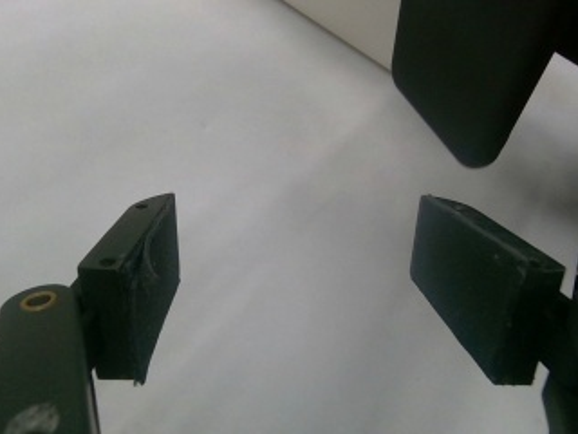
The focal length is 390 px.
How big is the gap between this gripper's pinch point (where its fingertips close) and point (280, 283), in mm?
96

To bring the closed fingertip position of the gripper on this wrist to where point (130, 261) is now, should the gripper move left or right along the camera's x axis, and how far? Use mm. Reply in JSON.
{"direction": "left", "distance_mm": 31}

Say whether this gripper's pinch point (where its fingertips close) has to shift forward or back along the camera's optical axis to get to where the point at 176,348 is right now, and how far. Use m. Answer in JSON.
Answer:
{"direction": "forward", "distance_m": 0.056}

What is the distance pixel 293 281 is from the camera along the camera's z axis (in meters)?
0.205

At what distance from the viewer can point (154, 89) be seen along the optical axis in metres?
0.245

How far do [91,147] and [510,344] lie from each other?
0.682 feet

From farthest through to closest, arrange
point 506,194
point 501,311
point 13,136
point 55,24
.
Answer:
point 506,194 → point 55,24 → point 13,136 → point 501,311

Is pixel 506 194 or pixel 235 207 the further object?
pixel 506 194

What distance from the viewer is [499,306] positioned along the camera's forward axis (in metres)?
0.081

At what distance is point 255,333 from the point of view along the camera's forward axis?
0.184 metres

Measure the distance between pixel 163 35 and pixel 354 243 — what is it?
199 mm

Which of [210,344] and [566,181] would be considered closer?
[210,344]

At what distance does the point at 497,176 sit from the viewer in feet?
1.026

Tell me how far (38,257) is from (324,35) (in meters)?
0.285

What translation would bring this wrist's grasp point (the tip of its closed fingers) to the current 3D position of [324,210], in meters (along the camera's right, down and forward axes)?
(0.020, -0.006, 0.125)

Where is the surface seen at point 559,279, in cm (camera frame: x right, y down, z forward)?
(4.8, 1.1, 7.4)

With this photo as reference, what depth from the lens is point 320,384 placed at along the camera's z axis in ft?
0.596

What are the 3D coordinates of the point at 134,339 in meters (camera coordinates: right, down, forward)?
(-0.029, 0.023, 0.072)

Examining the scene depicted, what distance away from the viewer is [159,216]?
0.090 m

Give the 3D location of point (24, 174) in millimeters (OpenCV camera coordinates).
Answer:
(-133, -21, 185)

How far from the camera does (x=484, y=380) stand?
0.699 ft

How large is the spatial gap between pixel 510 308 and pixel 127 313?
72 millimetres

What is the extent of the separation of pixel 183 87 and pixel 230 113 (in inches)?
1.40

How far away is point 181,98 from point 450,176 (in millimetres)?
197

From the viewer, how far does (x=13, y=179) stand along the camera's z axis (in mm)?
182

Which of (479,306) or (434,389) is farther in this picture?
(434,389)

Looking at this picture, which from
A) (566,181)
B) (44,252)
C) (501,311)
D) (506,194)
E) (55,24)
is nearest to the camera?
(501,311)
